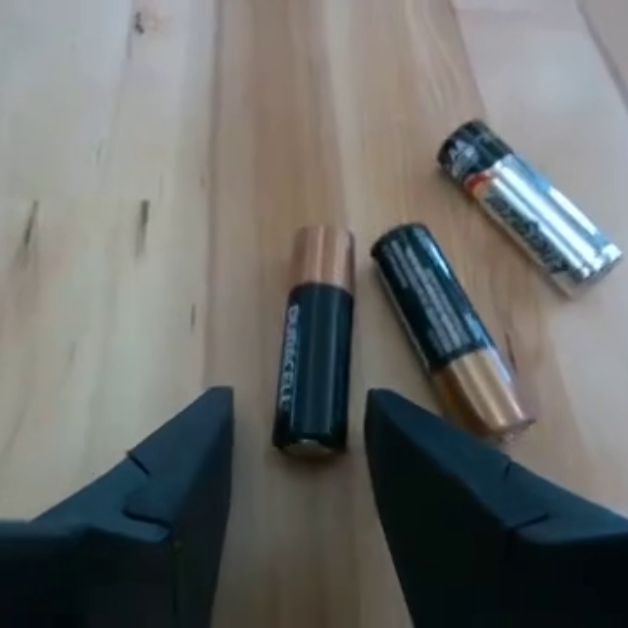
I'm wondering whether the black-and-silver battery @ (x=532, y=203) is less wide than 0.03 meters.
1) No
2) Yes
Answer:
2
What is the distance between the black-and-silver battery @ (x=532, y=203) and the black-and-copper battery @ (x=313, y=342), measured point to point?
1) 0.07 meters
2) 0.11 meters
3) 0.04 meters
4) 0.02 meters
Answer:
1
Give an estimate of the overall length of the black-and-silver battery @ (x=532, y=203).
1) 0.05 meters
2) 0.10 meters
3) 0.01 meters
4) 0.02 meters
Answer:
1
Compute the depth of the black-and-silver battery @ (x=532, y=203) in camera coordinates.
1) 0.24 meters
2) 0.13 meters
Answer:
2
